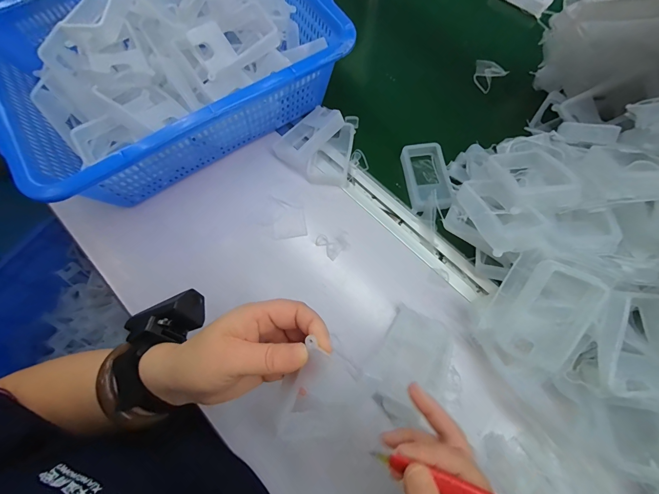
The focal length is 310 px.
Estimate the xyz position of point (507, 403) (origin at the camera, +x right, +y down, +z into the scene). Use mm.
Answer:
(187, 164, 326)

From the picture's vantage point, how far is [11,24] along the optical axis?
395mm

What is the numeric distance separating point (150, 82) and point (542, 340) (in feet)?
1.618

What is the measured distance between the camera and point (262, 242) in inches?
15.95

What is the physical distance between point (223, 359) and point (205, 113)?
0.250m

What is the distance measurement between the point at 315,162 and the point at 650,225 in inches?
14.03

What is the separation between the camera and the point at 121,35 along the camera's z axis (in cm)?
36.0

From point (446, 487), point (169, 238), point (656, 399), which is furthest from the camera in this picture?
point (169, 238)

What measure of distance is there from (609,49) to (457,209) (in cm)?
31.7

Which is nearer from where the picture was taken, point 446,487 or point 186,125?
point 446,487

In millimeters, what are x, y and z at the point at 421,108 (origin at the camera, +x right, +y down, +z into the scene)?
(306, -460, 1036)

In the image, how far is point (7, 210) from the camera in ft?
4.565

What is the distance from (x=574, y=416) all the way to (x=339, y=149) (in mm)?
401

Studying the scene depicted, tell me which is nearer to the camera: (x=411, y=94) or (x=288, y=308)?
(x=288, y=308)

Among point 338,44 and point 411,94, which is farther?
point 411,94

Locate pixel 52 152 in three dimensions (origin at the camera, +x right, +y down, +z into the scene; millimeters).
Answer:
(-322, -110, 362)

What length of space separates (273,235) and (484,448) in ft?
1.085

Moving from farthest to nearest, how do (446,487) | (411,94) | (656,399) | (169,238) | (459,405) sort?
(411,94), (169,238), (459,405), (656,399), (446,487)

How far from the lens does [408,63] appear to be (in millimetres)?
964

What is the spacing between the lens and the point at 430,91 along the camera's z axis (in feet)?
3.248

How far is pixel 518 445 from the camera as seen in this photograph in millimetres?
319

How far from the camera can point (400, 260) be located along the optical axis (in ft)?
1.263

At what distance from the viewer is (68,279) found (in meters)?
1.027
